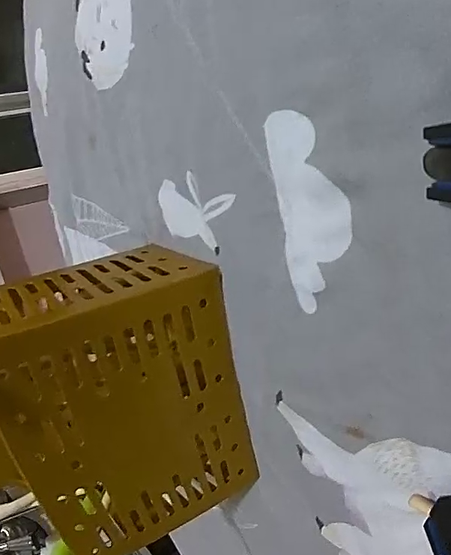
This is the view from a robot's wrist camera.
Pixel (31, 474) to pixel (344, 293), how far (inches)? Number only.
6.5
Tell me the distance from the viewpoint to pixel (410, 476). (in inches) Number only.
6.8
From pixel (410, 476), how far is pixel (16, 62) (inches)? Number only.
58.5
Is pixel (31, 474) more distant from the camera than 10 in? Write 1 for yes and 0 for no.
0
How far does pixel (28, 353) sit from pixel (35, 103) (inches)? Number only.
11.6
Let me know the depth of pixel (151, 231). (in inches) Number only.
10.8
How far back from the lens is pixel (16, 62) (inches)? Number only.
48.7
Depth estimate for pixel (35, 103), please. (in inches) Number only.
15.4
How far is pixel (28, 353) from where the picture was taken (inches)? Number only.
7.3
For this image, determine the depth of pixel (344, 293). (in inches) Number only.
6.6
